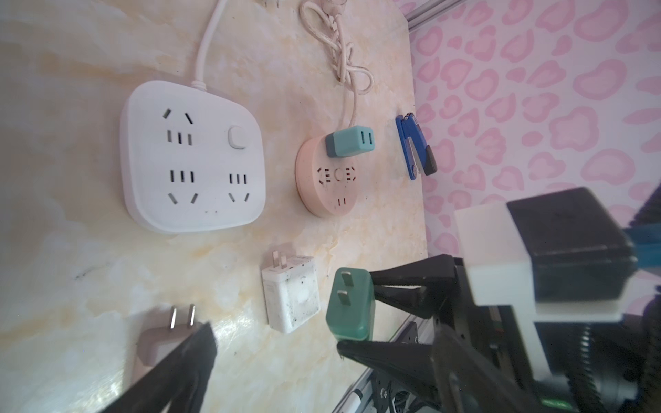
so is the green plug at pixel (347,142) left of the tool tip or what
Format: JSON
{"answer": false}

Project the fingertip-to-green plug at pixel (347,142) vector onto the approach axis: how long is it in centimetres? Format: JSON
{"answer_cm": 20}

